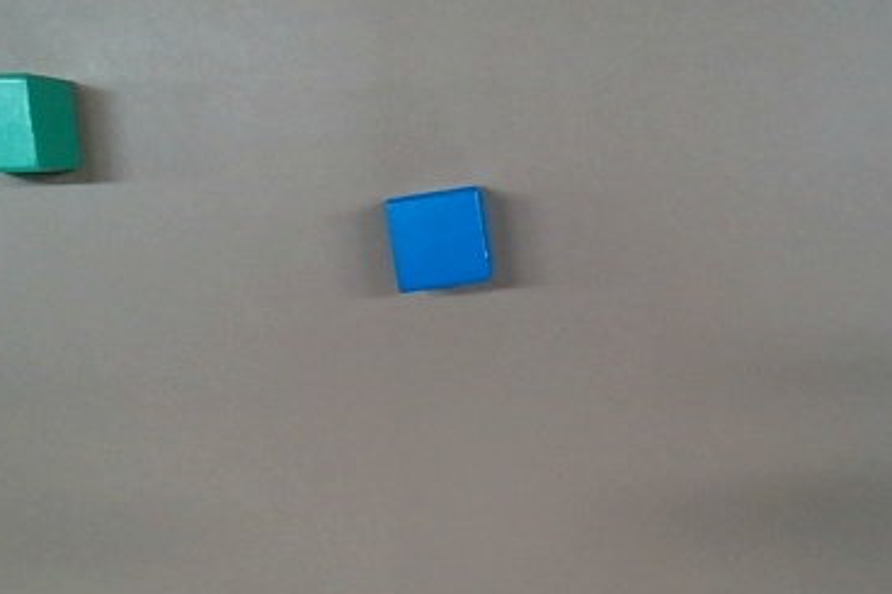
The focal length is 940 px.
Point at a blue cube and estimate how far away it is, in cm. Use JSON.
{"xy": [435, 238], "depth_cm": 50.1}
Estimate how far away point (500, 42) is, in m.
0.516
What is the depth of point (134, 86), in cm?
53.0
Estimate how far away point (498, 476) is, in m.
0.575
